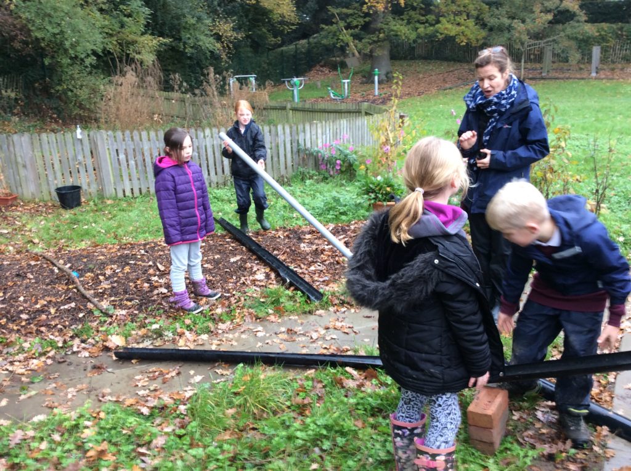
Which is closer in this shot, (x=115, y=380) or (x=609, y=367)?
(x=609, y=367)

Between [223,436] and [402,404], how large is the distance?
1208mm

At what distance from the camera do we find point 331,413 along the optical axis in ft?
11.0

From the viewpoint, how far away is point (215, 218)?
7492 mm

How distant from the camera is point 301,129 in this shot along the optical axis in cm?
1077

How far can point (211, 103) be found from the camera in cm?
1542

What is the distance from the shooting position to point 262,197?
22.8 feet

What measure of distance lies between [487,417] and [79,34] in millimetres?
16679

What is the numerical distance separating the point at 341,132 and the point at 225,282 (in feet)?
21.8

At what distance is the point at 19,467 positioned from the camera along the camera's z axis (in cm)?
299

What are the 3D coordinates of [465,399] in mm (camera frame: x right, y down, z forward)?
(931, 1017, 3305)

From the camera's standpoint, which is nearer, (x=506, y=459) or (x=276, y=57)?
(x=506, y=459)

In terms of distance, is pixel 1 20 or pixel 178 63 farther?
pixel 178 63

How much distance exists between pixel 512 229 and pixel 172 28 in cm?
2334

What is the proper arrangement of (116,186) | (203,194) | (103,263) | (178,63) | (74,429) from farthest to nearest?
(178,63)
(116,186)
(103,263)
(203,194)
(74,429)

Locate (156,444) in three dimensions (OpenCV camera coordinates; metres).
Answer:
(-0.95, 1.26, 3.19)

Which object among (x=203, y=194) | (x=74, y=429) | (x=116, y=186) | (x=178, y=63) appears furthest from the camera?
(x=178, y=63)

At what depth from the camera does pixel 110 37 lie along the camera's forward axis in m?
18.0

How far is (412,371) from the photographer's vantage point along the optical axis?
7.82 ft

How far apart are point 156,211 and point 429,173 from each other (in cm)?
737

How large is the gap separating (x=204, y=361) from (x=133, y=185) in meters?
6.68

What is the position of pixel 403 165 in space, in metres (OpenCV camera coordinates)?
(0.41, -0.32, 2.44)

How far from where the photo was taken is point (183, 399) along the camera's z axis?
3.71 meters
